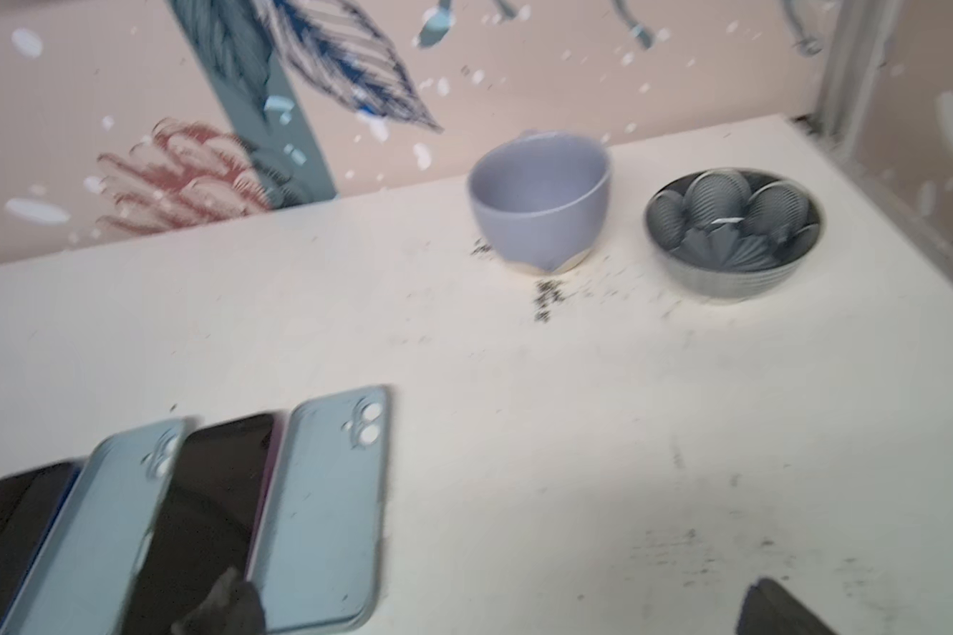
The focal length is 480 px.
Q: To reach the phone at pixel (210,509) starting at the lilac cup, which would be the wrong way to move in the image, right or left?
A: Right
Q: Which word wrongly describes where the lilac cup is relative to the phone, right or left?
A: Left
